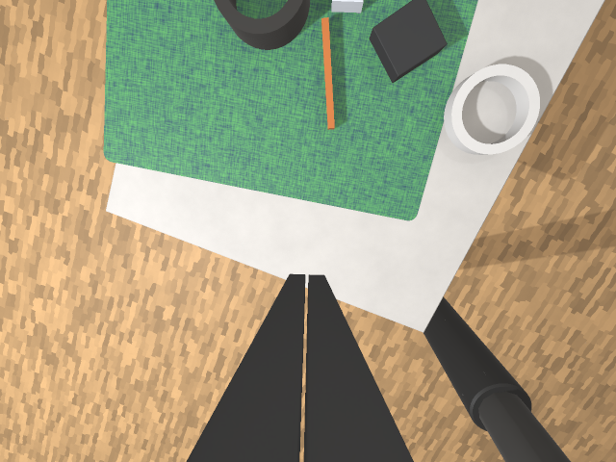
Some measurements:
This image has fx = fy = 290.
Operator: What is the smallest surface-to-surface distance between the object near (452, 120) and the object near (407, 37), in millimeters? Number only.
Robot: 45
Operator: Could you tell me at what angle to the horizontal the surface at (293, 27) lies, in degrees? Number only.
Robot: 90
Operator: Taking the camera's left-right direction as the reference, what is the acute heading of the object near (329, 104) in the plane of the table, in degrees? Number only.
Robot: 86
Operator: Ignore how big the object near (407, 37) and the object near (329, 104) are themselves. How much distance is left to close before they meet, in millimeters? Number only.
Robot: 48
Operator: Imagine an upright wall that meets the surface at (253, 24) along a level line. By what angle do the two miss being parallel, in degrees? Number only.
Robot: 90
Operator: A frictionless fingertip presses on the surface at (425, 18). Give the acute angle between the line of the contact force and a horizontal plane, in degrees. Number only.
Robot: 90
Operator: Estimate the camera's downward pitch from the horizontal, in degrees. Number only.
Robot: 76
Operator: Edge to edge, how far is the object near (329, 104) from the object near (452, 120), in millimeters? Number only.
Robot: 139
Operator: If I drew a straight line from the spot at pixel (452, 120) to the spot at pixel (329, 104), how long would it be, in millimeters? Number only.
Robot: 149
